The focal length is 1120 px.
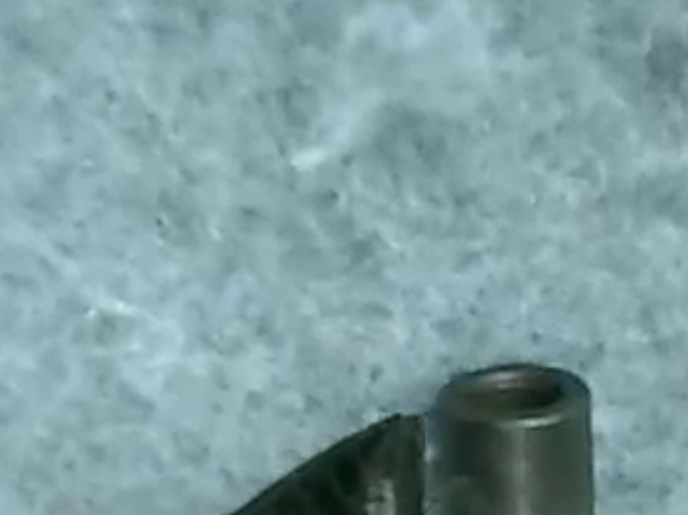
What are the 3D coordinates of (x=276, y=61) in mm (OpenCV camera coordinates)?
(-8, -22, 130)

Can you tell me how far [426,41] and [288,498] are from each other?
0.171ft

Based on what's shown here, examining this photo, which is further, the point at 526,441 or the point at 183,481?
the point at 183,481

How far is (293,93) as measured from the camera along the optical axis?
0.130 m

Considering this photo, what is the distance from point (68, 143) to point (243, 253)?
0.91 inches

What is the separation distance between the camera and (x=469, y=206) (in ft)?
0.431

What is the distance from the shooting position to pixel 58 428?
0.145 meters

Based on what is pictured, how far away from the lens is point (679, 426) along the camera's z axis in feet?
0.443

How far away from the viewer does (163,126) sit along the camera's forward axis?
5.24 inches

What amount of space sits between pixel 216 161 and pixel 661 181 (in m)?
0.052

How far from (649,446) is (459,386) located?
2.6 cm

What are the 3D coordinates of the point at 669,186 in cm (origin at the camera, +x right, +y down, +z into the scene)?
(3.8, -0.8, 12.8)

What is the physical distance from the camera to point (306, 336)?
0.138m

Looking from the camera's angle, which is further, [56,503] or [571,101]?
[56,503]

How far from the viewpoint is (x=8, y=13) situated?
0.132m

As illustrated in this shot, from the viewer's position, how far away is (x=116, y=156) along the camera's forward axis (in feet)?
0.442

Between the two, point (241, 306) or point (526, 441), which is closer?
point (526, 441)

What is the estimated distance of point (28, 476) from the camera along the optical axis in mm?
147

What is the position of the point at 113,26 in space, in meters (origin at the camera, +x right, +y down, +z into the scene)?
(-0.025, -0.026, 0.131)

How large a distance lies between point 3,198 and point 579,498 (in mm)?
74

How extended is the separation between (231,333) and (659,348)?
52mm
